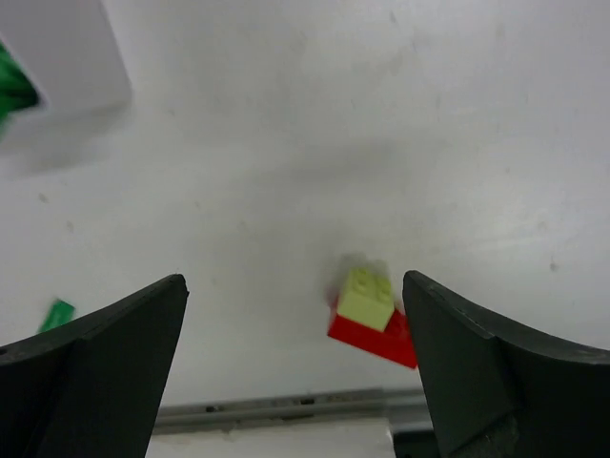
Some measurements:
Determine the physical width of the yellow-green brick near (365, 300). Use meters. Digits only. 0.033
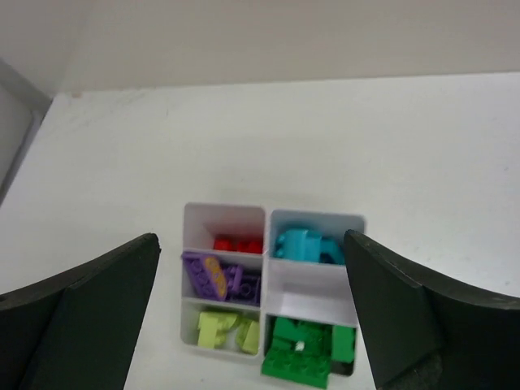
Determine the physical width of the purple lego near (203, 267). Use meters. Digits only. 0.036
